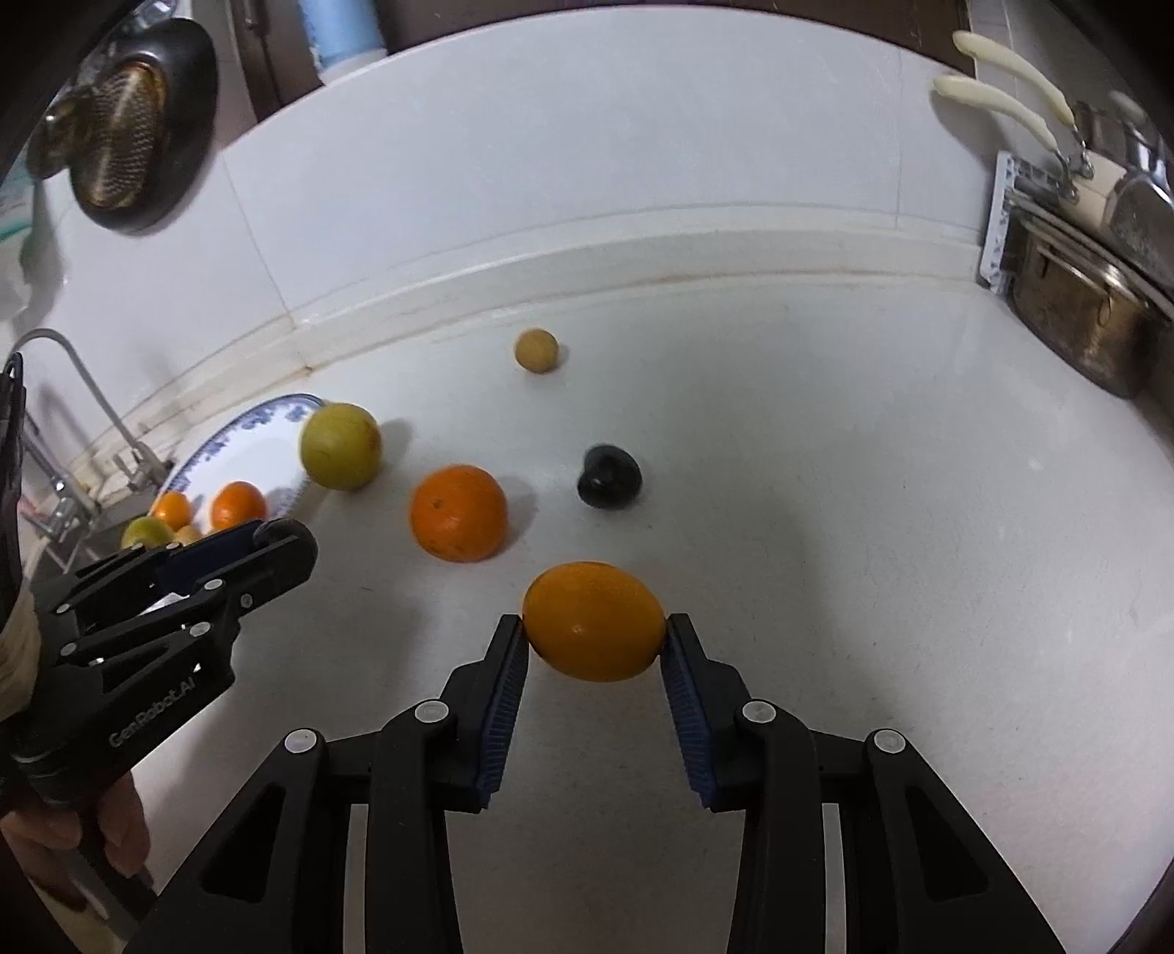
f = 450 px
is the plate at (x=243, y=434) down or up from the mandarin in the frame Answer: up
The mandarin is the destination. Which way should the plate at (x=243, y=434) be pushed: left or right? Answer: right
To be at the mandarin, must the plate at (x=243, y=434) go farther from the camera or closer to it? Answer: closer
